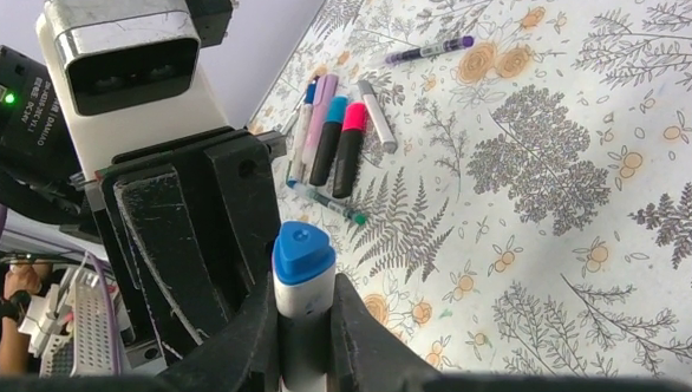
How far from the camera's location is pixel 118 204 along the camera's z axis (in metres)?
0.172

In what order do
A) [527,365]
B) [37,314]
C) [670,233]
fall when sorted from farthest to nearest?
[37,314] → [527,365] → [670,233]

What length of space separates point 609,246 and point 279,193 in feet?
1.370

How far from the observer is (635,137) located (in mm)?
322

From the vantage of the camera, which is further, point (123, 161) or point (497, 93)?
point (497, 93)

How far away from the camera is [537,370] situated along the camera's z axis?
311 mm

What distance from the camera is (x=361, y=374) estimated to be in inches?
2.88

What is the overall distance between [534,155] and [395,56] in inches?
9.02

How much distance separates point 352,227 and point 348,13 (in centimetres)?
32.8

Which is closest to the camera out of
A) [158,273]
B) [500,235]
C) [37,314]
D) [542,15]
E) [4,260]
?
[158,273]

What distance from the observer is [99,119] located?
17.8 cm

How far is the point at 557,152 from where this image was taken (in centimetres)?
36.0

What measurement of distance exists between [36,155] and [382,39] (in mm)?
448

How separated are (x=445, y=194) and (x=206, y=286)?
28.2 cm

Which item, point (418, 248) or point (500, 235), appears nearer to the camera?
point (500, 235)

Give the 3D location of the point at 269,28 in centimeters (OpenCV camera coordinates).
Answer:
(-12.8, -27.8, 85.5)

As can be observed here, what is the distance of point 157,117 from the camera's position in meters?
0.187

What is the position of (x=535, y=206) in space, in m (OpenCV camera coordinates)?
(0.128, 0.007, 0.357)

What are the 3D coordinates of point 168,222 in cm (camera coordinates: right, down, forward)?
(-6.2, 0.9, 17.3)

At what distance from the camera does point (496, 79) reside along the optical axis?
0.432m

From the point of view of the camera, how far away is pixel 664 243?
286 mm

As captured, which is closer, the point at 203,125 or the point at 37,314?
the point at 203,125

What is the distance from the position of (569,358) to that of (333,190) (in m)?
0.294
